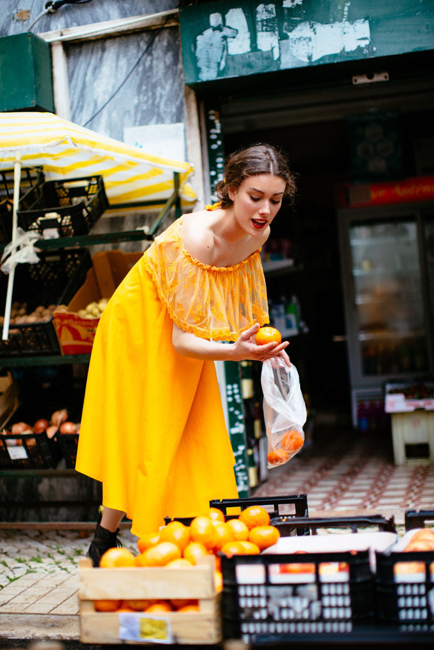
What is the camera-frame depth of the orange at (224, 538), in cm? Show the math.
Opposite edges: (218, 521), (219, 550)
Actual span across the view ≈ 10.6 cm
Apparent span = √((219 − 218)² + (550 − 521)²) = 29 px
Focal length ≈ 650 px
Distance from the camera = focal length × actual span ÷ apparent span = 650 × 10.6 ÷ 29 = 237.6 cm
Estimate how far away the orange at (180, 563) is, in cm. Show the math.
Opposite edges: (165, 567), (192, 564)
Actual span across the view ≈ 8.4 cm
Apparent span = √((192 − 165)² + (567 − 564)²) = 27 px
Distance from the camera = focal length × actual span ÷ apparent span = 650 × 8.4 ÷ 27 = 202.2 cm
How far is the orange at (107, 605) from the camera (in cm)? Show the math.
Opposite edges: (93, 605), (121, 605)
Actual span across the view ≈ 8.3 cm
Apparent span = 121 − 93 = 28 px
Distance from the camera = focal length × actual span ÷ apparent span = 650 × 8.3 ÷ 28 = 192.7 cm
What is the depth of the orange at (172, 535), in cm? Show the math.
Opposite edges: (161, 528), (189, 542)
Actual span across the view ≈ 11.1 cm
Apparent span = √((189 − 161)² + (542 − 528)²) = 31 px
Distance from the camera = focal length × actual span ÷ apparent span = 650 × 11.1 ÷ 31 = 232.7 cm
